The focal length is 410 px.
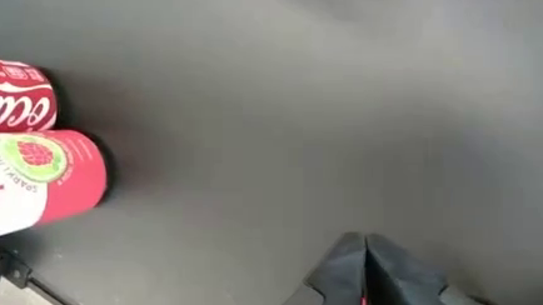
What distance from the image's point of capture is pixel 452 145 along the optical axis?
240mm

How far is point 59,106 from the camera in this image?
0.350m

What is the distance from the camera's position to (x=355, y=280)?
0.237ft

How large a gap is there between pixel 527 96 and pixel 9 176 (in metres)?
0.312

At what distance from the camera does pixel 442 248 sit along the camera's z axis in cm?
24.8

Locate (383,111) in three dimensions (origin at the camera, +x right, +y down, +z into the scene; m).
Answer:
(0.072, -0.026, 0.254)

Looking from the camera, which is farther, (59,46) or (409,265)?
(59,46)

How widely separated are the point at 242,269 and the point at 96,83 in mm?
182

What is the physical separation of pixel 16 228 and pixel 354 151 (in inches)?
8.82

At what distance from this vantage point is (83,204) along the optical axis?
0.319 meters

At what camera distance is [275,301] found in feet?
0.975

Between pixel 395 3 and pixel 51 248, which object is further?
pixel 51 248

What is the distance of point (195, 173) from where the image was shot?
1.018 feet

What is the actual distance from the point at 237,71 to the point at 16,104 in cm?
15.8

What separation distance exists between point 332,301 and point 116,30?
0.308m

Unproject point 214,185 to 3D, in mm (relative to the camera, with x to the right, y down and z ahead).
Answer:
(-41, 25, 306)

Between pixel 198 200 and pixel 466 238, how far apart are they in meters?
0.192

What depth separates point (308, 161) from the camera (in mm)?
277

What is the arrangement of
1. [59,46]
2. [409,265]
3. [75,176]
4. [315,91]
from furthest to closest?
[59,46] → [75,176] → [315,91] → [409,265]

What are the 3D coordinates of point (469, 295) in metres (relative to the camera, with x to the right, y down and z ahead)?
(0.129, 0.093, 0.243)

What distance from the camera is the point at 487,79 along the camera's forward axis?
0.229m

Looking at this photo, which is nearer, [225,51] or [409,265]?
[409,265]

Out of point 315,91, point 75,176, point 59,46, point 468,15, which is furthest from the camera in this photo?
point 59,46
